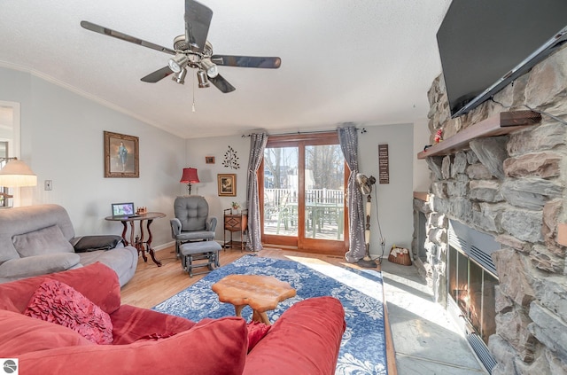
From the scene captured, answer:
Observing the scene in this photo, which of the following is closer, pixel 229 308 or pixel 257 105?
pixel 229 308

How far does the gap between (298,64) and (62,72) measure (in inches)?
109

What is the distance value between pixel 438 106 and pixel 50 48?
376cm

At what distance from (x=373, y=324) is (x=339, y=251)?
6.88 feet

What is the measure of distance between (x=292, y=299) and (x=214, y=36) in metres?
2.60

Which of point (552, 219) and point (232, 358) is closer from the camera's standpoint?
point (232, 358)

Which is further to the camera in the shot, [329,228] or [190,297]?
[329,228]

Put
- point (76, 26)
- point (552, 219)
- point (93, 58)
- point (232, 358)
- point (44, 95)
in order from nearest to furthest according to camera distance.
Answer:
point (232, 358), point (552, 219), point (76, 26), point (93, 58), point (44, 95)

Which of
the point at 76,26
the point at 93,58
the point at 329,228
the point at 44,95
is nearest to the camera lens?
the point at 76,26

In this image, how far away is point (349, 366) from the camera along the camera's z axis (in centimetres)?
161

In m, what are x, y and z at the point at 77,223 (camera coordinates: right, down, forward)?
(-2.83, 0.50, 3.25)

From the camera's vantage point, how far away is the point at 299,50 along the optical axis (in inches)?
81.6

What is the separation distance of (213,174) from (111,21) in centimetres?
321

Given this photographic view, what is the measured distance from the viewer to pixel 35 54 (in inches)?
95.7

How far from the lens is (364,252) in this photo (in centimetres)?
380

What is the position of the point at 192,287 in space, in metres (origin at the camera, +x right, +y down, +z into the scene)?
(-1.06, 1.17, 2.76)

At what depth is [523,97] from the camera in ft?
3.57

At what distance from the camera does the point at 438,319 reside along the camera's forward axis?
6.95 feet

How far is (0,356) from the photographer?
55 centimetres

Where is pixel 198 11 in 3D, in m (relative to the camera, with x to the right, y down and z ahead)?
(-0.46, -0.94, 1.26)

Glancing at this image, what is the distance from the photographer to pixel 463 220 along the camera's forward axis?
1.79 m

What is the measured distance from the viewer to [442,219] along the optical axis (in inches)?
89.8

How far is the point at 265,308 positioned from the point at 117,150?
3592mm
